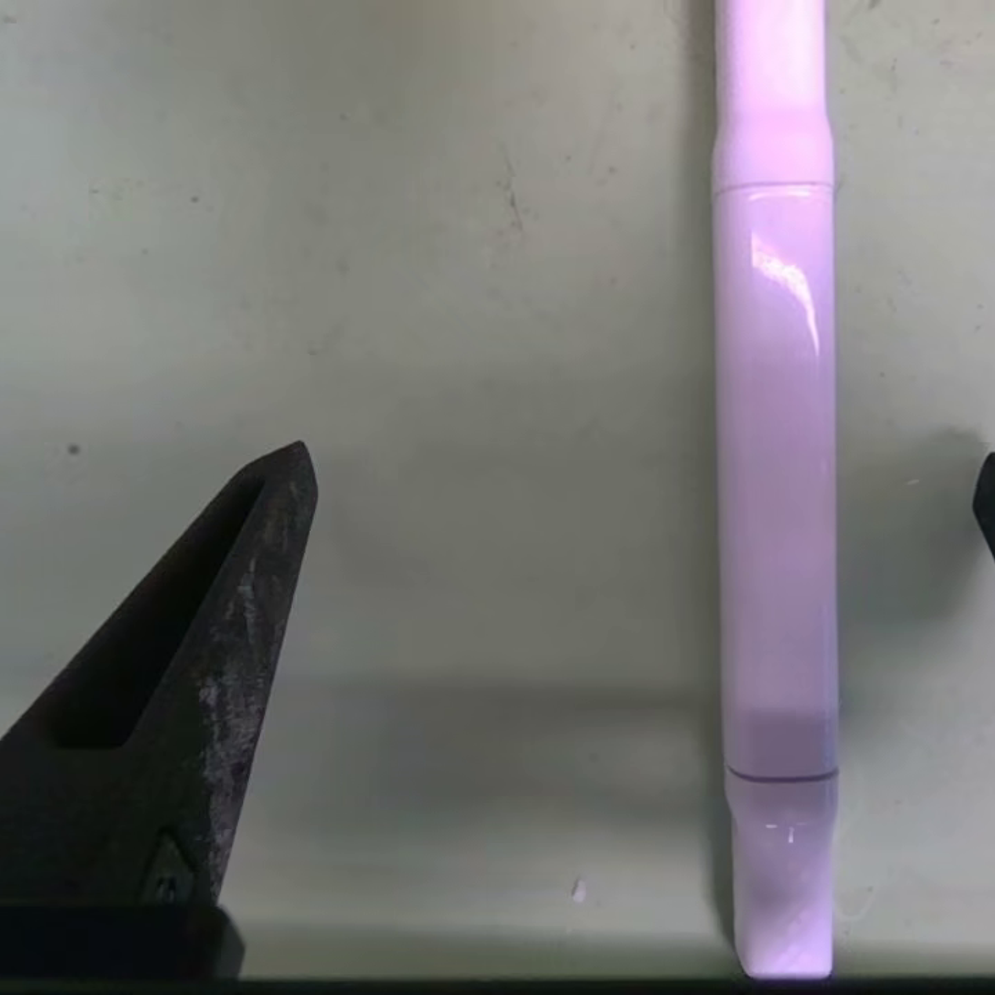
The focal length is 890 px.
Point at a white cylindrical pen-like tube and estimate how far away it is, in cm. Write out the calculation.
Pixel: (774, 133)
Endpoints: (719, 489), (834, 488)
Size in pixels = √((834 − 719)² + (489 − 488)²) = 115 px
Real size ≈ 1.5 cm
Depth = focal length × real size / size in pixels = 890 × 1.5 / 115 = 11.6 cm
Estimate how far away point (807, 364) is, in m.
0.118
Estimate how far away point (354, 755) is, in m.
0.143
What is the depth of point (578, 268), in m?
0.132
